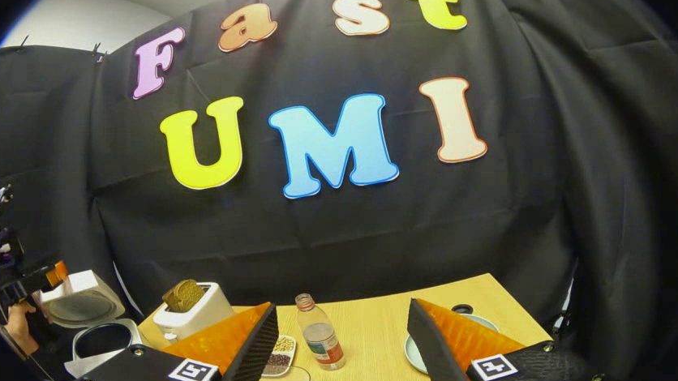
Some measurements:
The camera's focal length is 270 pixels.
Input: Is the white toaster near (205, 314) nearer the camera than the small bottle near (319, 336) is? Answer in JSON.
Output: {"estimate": false}
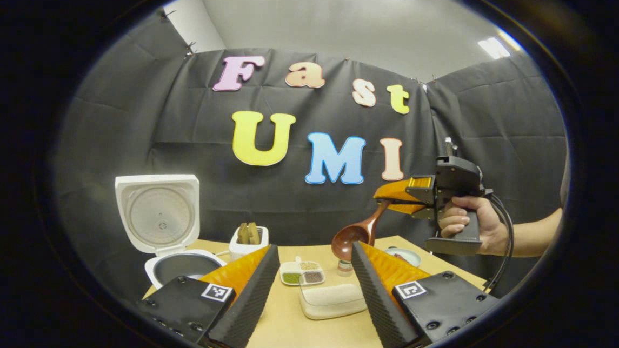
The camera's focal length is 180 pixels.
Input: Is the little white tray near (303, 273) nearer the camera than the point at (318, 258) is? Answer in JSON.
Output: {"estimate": true}
